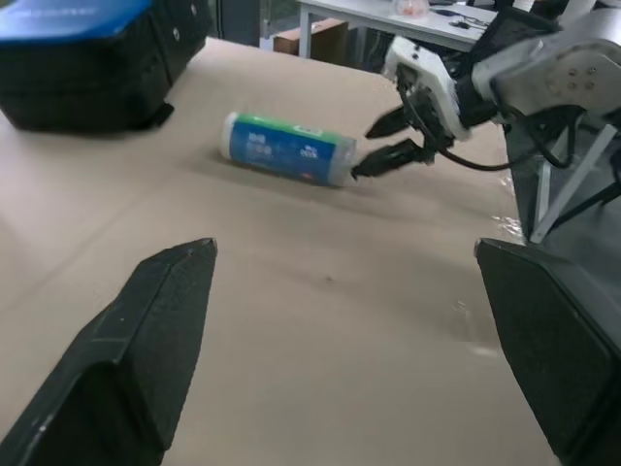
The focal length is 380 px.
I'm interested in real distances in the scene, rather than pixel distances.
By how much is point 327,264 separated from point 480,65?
0.209 metres

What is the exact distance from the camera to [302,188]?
1.282ft

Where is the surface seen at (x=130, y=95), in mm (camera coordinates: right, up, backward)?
(-196, 152, -413)

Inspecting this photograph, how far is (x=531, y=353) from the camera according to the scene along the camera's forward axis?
2.94 inches

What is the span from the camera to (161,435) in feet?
0.219

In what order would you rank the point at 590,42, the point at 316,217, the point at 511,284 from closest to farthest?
the point at 511,284, the point at 590,42, the point at 316,217

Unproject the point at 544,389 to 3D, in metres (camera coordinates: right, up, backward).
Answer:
(0.044, -0.029, -0.070)

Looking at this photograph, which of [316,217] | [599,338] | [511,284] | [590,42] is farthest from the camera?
[316,217]

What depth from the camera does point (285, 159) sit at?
38.0 cm

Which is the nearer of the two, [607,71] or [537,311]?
[537,311]

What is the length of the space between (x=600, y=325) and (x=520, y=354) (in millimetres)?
21

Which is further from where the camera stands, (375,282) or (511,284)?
(375,282)

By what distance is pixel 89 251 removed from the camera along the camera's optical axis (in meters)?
0.297

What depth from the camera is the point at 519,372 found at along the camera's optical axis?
0.079m

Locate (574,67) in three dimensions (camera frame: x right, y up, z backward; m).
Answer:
(0.185, 0.117, -0.264)

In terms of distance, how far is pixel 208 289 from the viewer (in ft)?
0.304

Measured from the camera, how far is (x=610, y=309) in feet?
0.209

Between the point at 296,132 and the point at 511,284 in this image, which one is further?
the point at 296,132

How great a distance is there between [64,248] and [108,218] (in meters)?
0.044

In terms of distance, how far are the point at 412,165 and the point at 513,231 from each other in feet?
0.435

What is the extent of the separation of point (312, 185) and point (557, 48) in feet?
0.758

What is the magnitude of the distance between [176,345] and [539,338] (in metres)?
0.069

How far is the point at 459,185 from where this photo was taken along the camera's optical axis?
16.61 inches
